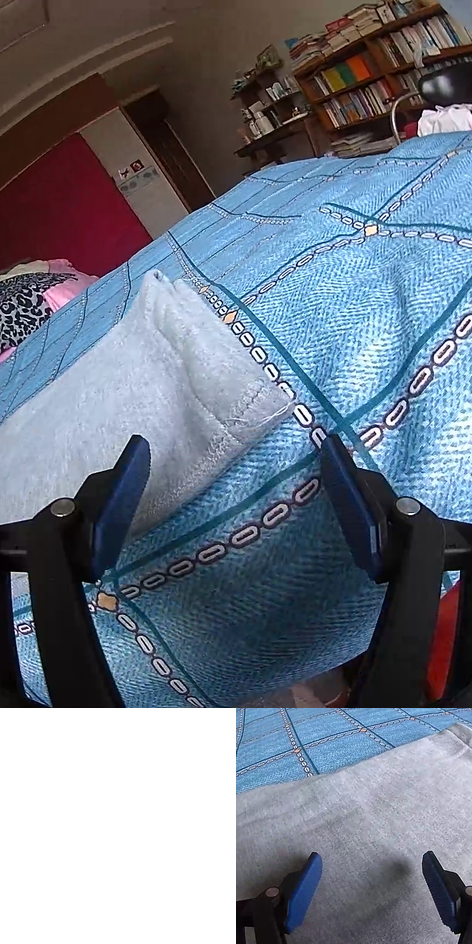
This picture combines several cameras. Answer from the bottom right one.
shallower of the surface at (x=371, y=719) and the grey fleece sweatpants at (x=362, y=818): grey fleece sweatpants at (x=362, y=818)
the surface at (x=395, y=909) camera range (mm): 117
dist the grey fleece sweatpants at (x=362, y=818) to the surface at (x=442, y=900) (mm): 99
